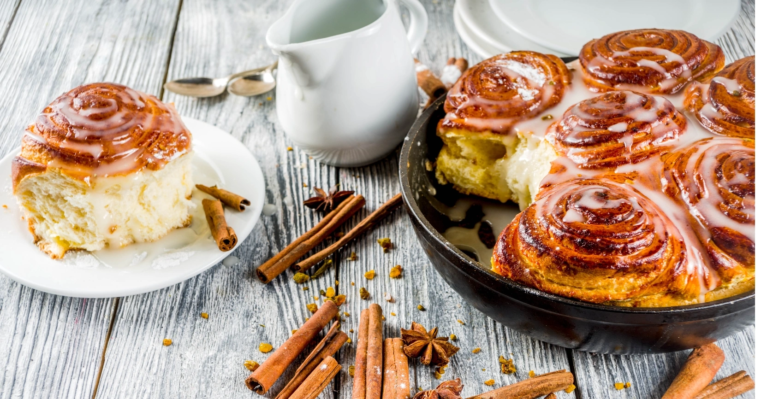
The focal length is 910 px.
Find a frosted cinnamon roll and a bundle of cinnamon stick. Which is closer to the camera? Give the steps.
Frosted cinnamon roll: at (597, 246), depth: about 39.8 cm
Bundle of cinnamon stick: at (322, 235), depth: about 52.0 cm
Compare the depths: 39.8 < 52.0
Closer: frosted cinnamon roll
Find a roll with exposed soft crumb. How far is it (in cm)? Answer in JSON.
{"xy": [104, 171], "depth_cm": 46.6}
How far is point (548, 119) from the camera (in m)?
0.479
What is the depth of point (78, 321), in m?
0.475
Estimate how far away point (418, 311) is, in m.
0.482
